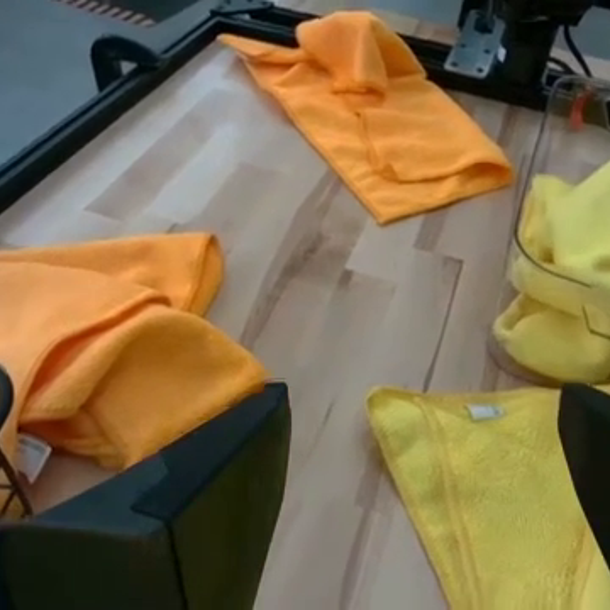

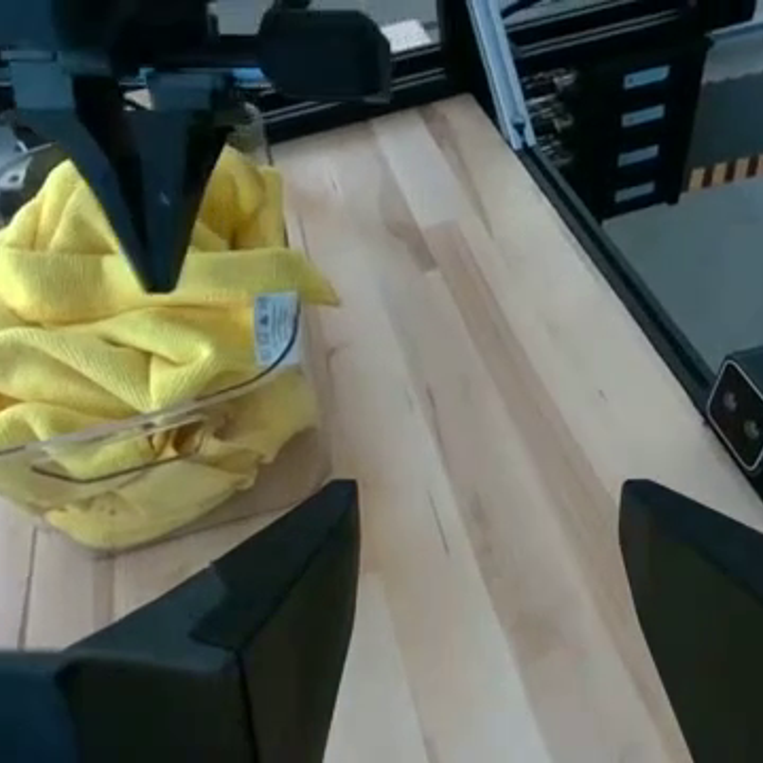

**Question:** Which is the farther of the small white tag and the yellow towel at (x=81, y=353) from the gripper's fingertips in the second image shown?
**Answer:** the yellow towel

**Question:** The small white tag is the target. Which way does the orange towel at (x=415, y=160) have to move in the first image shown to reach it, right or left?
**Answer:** left

